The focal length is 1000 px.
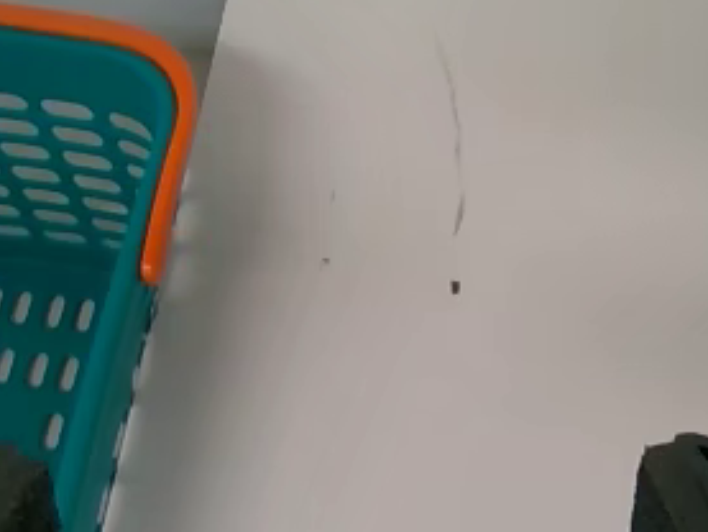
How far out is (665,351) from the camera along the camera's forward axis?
1.334 ft

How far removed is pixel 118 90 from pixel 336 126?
0.10 m

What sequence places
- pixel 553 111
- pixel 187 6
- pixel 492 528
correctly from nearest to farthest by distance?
1. pixel 492 528
2. pixel 553 111
3. pixel 187 6

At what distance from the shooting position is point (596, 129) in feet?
1.51

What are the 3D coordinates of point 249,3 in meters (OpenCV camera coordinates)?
(-0.049, -0.124, 0.498)

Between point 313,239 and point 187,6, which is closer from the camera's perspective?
point 313,239

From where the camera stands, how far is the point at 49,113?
45.2cm

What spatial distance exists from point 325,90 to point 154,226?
5.93 inches

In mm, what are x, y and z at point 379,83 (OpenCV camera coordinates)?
(13, -84, 474)

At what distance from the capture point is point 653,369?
0.40 metres

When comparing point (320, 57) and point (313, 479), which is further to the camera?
point (320, 57)

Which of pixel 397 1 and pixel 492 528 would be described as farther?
pixel 397 1

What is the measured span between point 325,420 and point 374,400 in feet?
0.07

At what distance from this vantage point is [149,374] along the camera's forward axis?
16.13 inches

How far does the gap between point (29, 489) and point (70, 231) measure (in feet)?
1.43

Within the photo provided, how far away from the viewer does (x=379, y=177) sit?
17.73 inches

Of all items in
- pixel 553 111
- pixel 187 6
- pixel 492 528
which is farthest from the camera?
pixel 187 6

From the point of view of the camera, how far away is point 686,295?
1.374 feet

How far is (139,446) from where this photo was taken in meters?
0.40

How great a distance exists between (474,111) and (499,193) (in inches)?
1.76

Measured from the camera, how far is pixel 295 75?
0.48 meters

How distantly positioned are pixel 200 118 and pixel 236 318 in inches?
4.00

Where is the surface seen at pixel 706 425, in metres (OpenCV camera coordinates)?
(0.143, 0.064, 0.391)
